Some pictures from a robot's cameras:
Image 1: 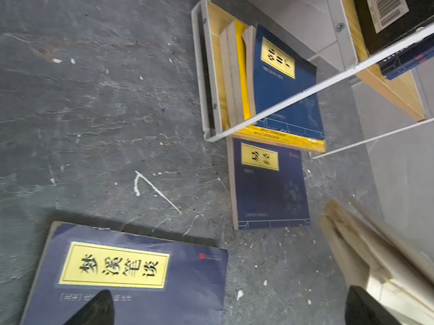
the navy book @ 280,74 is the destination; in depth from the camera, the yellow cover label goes farther
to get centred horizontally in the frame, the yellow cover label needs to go right.
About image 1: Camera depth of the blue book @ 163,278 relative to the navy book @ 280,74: closer.
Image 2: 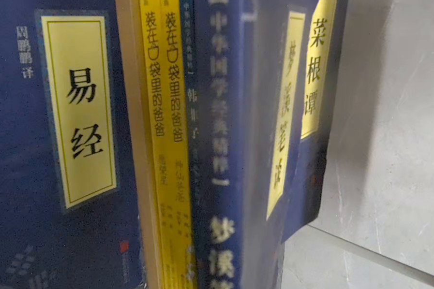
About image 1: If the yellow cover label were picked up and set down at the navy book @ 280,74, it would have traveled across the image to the right.
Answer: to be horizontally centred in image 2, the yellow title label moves right.
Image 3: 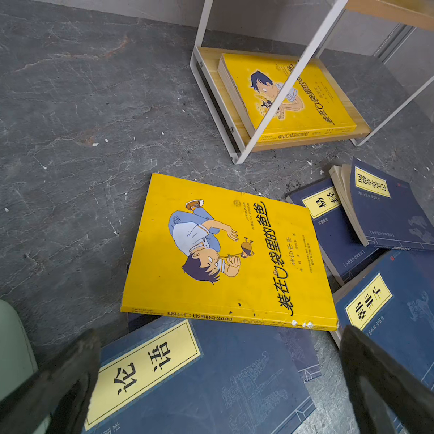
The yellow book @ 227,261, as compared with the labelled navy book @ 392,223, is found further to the left in the image.
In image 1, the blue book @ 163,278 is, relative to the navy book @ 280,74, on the left.
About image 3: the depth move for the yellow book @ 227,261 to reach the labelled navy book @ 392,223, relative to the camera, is farther
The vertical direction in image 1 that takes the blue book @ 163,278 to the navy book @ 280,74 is up.
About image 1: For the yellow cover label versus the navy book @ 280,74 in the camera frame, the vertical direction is down.
